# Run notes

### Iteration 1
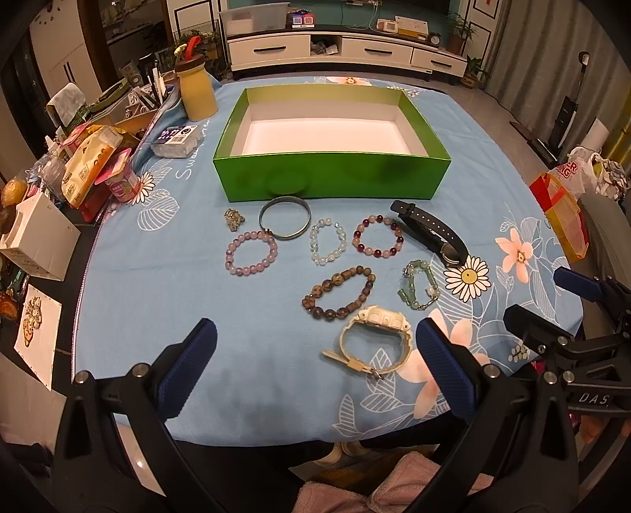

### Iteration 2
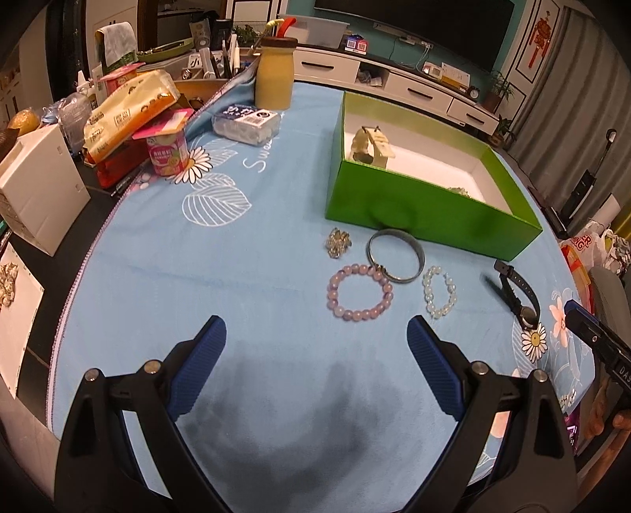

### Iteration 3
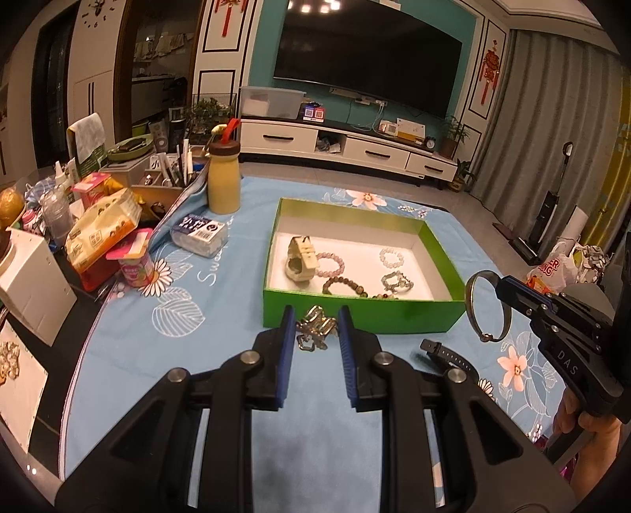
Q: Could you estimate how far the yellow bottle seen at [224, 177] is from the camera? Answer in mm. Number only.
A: 421
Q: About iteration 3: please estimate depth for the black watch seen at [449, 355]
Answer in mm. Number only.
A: 252
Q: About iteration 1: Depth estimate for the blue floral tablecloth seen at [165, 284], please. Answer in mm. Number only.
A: 239
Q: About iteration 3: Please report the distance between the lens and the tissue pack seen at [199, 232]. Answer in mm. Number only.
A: 352
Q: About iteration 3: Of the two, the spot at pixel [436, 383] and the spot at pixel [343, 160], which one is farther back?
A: spot at pixel [343, 160]
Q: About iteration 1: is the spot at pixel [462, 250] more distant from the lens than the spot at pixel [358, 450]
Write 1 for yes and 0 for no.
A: 0
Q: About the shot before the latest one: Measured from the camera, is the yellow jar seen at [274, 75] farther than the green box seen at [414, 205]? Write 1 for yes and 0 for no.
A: 1
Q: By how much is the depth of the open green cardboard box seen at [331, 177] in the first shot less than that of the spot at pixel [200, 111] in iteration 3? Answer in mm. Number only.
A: 1269
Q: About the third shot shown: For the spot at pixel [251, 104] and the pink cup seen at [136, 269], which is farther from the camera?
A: spot at pixel [251, 104]
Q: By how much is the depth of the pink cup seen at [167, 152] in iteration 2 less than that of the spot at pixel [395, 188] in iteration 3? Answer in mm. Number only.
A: 1774
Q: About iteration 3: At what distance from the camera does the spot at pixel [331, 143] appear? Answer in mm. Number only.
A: 1926
